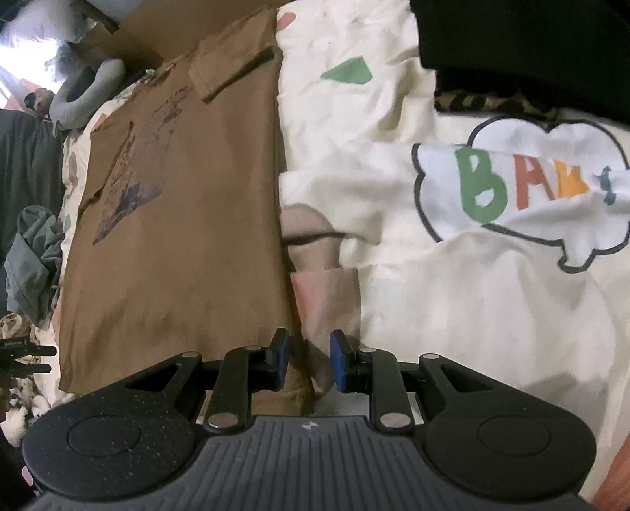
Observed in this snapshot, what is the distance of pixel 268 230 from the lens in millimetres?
214

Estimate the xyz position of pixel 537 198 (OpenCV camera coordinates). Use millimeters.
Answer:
(125, -40, 127)

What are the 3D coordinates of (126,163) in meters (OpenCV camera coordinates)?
(-0.346, -0.193, 0.425)

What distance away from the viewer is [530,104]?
0.129 metres

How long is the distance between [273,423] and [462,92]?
219 mm

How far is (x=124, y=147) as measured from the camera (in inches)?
18.19

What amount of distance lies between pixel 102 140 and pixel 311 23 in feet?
1.872

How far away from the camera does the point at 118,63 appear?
557mm

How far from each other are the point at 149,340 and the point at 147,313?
0.030m

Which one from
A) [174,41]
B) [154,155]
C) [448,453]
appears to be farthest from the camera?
[174,41]

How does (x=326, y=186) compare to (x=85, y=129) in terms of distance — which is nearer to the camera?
(x=326, y=186)

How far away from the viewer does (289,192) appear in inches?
8.28

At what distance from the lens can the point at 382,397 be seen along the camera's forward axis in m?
0.067

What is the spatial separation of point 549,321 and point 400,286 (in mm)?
89

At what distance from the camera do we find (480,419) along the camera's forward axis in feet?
0.173

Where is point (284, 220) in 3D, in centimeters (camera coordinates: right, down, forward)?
(-2.3, -3.5, 20.5)

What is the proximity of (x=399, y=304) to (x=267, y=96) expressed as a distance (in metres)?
0.257

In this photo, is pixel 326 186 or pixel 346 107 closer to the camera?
pixel 326 186

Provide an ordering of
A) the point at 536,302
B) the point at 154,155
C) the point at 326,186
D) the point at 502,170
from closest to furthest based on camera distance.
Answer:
1. the point at 536,302
2. the point at 502,170
3. the point at 326,186
4. the point at 154,155

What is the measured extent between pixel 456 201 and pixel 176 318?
0.799 feet

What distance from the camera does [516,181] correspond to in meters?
0.133

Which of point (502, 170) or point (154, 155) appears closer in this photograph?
point (502, 170)

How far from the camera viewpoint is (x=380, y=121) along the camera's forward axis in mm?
193
